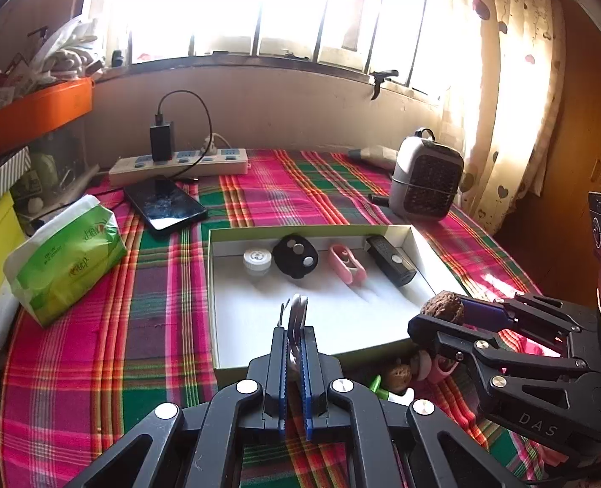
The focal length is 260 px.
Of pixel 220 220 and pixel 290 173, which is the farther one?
pixel 290 173

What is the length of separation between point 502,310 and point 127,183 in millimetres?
515

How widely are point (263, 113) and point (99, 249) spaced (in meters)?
0.471

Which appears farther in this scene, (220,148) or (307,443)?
(220,148)

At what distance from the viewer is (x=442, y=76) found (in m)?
0.583

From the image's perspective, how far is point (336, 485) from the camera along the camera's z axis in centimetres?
11.2

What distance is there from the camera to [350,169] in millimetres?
548

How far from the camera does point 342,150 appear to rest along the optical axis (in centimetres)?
65.4

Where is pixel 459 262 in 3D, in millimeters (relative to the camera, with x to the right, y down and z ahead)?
(236, 22, 334)

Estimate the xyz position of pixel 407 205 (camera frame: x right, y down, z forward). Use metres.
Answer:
(0.166, -0.063, 0.379)

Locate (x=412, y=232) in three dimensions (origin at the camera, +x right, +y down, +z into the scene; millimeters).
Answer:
(141, -17, 307)

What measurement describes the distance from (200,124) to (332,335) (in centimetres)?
52.1

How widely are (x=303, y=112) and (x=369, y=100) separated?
7.22 inches

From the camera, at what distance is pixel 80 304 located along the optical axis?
18.1cm

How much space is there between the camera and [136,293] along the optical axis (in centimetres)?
20.9

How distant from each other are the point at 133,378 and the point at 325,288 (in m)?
0.191

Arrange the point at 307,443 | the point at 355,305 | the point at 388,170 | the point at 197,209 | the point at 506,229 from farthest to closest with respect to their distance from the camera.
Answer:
the point at 506,229
the point at 388,170
the point at 197,209
the point at 355,305
the point at 307,443

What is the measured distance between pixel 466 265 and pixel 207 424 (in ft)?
1.281

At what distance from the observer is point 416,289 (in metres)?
0.270

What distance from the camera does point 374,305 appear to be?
24.3 centimetres

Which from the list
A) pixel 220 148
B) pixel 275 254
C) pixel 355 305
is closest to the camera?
pixel 355 305

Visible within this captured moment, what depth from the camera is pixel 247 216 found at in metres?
0.330

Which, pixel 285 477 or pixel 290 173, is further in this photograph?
pixel 290 173
